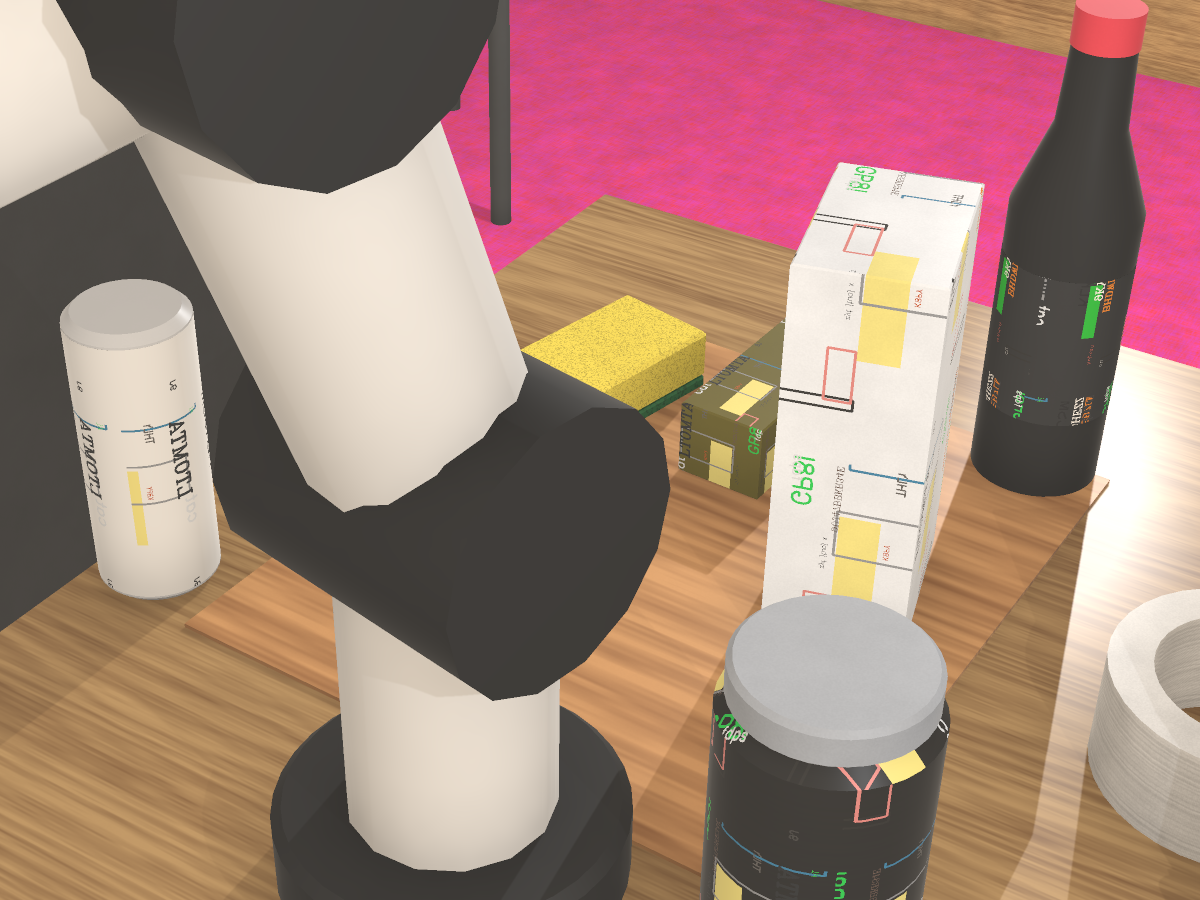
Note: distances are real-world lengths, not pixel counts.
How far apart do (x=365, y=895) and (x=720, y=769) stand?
133mm

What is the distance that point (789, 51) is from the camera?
10.373ft

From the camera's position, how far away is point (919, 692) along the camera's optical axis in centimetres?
59.7

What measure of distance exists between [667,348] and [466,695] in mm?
370

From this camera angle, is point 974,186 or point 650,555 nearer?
point 650,555

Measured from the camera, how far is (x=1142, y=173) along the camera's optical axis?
2.81 metres

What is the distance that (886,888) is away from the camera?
0.62 metres

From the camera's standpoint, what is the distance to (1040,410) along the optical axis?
2.927 ft

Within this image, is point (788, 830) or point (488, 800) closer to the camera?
point (788, 830)

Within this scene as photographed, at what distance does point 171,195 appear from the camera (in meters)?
0.50

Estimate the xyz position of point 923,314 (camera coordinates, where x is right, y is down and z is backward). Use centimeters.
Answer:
(12.0, -5.0, -72.1)

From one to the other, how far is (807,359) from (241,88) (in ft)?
1.19

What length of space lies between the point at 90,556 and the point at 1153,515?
649mm

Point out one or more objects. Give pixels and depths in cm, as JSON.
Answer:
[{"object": "jar", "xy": [824, 755], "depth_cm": 58.6}, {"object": "bottle", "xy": [1066, 270], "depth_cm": 85.1}]

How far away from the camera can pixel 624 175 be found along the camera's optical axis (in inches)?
109.22

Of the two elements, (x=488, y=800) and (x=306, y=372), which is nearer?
(x=306, y=372)

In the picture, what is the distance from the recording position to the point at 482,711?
0.63 m

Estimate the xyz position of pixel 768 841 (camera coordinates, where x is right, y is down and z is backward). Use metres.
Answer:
(0.053, 0.123, -0.610)
